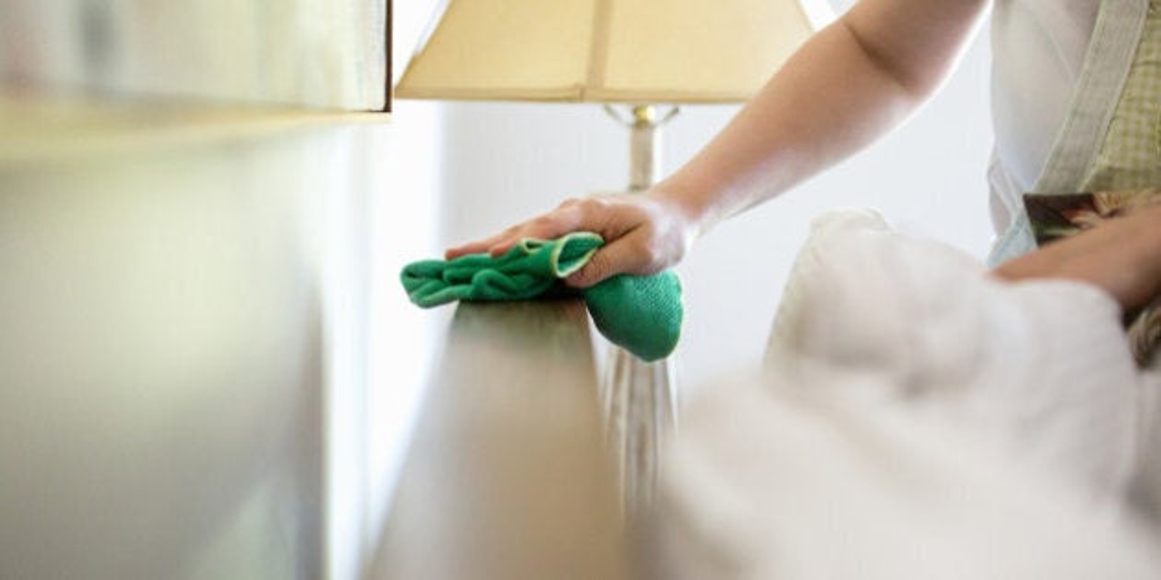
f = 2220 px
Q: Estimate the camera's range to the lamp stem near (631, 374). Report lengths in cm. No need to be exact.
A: The depth is 216 centimeters.
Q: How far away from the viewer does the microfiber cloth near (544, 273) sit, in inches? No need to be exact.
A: Estimated at 51 inches.
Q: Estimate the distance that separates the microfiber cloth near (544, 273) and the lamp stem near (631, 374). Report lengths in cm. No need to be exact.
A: My estimate is 86 centimeters.
